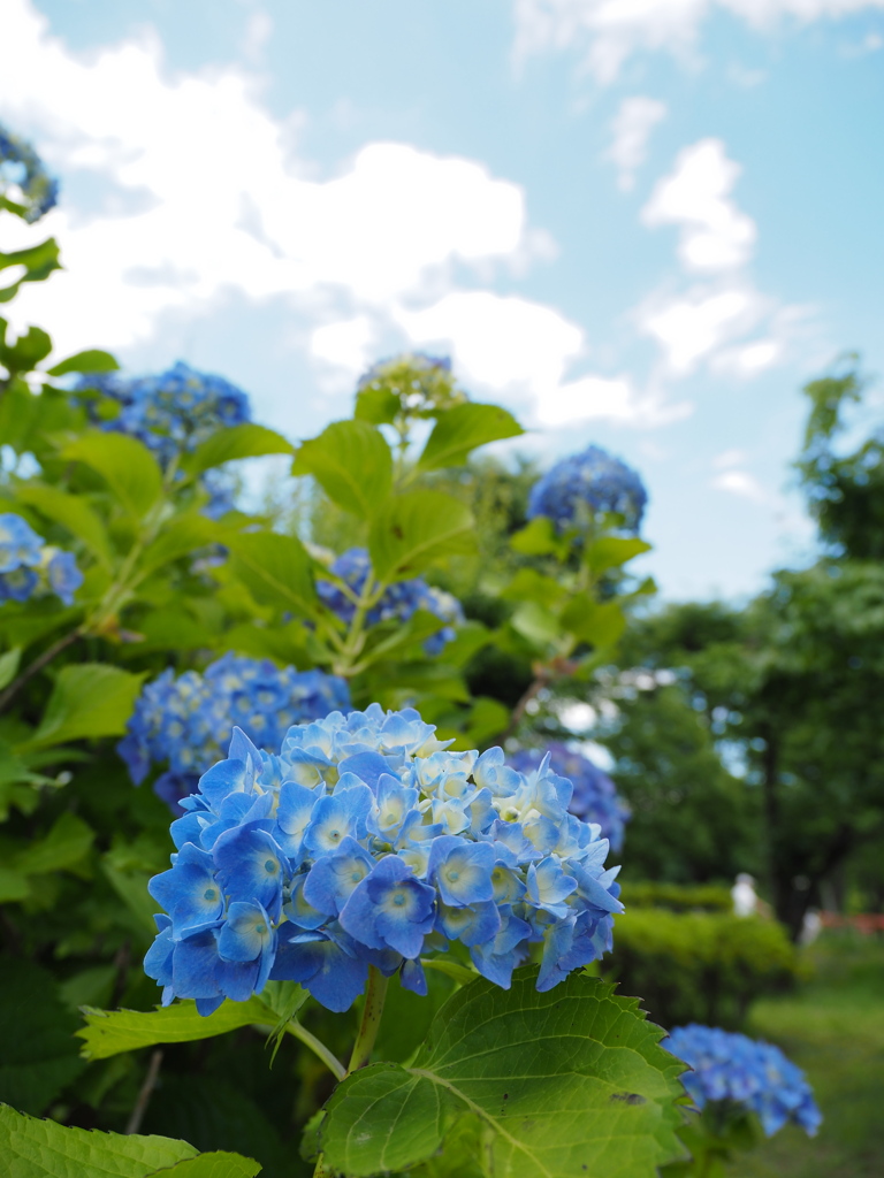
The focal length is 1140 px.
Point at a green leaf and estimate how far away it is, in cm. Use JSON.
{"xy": [165, 1026], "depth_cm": 37.5}
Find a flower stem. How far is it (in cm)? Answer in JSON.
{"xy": [370, 1020], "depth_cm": 37.6}
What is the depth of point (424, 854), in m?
0.346
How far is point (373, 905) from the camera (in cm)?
33.6
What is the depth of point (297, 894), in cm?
34.2
